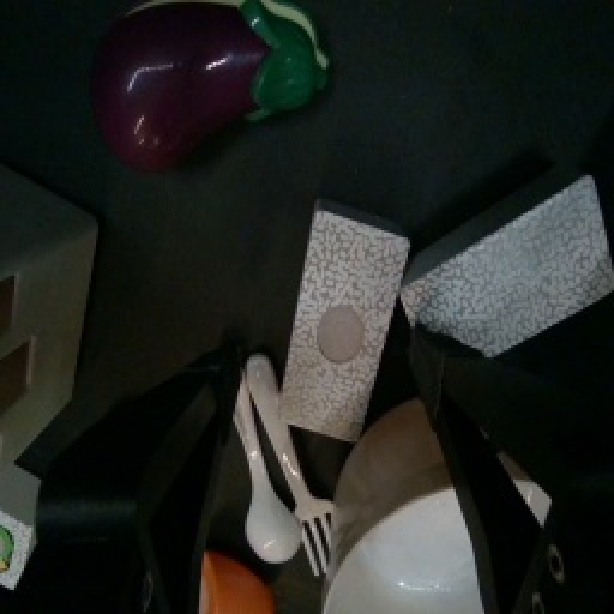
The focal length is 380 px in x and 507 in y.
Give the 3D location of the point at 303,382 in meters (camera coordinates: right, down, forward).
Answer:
(-0.001, 0.023, 0.156)

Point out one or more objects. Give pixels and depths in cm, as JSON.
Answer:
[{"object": "white bowl", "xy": [456, 540], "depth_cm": 19.2}, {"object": "grey speckled packet", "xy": [341, 324], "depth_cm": 14.8}]

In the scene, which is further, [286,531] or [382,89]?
[286,531]

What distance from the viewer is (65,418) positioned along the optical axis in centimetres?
19.5

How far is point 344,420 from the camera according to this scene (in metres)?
0.161

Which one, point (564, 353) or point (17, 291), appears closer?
point (17, 291)

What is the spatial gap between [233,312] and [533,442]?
125 mm

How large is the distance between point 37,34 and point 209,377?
0.422 ft

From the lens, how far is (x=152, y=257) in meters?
0.169

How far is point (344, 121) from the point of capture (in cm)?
14.7

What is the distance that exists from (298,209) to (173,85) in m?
0.060

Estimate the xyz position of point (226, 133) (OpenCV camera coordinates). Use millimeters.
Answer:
(-32, -53, 152)

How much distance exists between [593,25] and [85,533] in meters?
0.188

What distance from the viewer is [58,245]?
0.138 m

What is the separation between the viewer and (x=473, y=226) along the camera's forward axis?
147mm

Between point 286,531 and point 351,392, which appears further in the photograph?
point 286,531

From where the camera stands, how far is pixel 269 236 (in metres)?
0.162

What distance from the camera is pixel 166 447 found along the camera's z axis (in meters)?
0.082
